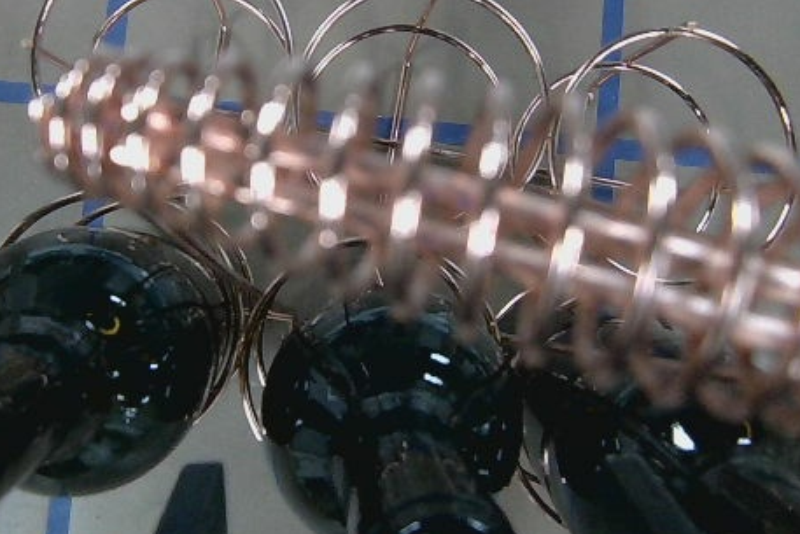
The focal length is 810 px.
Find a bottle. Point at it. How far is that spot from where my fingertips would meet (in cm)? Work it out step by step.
Where the fingertips would meet: at (409, 493), depth: about 16.0 cm
Bottle: at (389, 414), depth: about 18.5 cm
Forward = object depth - fingertip depth = 18.5 - 16.0 = 2.5 cm
Right of the fingertips: about -0.3 cm
Down from the fingertips: about -0.9 cm
Total distance = sqrt(forward^2 + right^2 + down^2) = sqrt(2.5^2 + (-0.3)^2 + (-0.9)^2) = 2.7 cm
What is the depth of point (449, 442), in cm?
16.5
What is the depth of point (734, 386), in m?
0.164
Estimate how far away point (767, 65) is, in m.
0.386
